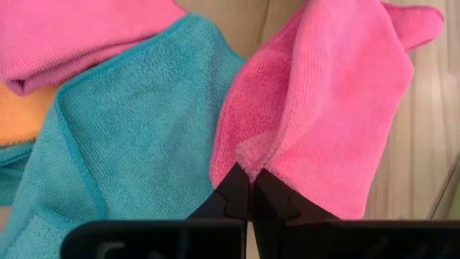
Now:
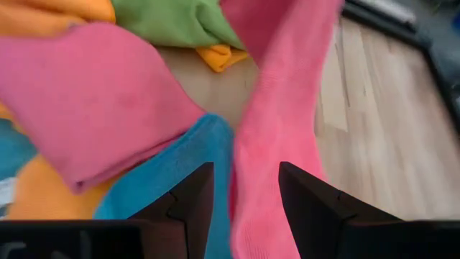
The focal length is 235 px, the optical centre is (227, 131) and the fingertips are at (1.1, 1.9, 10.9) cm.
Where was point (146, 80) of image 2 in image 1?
out of view
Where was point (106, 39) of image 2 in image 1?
out of view
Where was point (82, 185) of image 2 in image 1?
[23, 85]
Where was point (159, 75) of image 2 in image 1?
out of view
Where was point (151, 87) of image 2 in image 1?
out of view
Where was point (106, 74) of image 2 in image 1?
out of view
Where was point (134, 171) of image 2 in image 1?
[85, 74]
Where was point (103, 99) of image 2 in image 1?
out of view
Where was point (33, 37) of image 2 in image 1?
out of view
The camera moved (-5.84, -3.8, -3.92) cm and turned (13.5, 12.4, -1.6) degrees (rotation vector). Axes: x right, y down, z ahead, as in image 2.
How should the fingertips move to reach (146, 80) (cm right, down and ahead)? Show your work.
In image 1: out of view, so can't triangulate
Estimated depth ≈ 22.3 cm
Right of the camera = (x - centre x) × depth / focal length = (146 - 227) × 22.3 / 235 = -7.7 cm
Down from the camera = (y - centre y) × depth / focal length = (80 - 131) × 22.3 / 235 = -4.8 cm
Offset = (right, down, depth) - fingertips = (-7.7, -4.8, 22.3) - (1.1, 1.9, 10.9) = (-8.8, -6.7, 11.4) cm
Would the fingertips close on that exact spot? no
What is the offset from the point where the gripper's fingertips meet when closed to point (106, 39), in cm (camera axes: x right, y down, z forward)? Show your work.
In image 1: out of view, so can't triangulate
Estimated depth ≈ 22.8 cm
Right of the camera = (x - centre x) × depth / focal length = (106 - 227) × 22.8 / 235 = -11.7 cm
Down from the camera = (y - centre y) × depth / focal length = (39 - 131) × 22.8 / 235 = -8.9 cm
Offset = (right, down, depth) - fingertips = (-11.7, -8.9, 22.8) - (1.1, 1.9, 10.9) = (-12.8, -10.8, 11.9) cm
Would the fingertips close on that exact spot? no
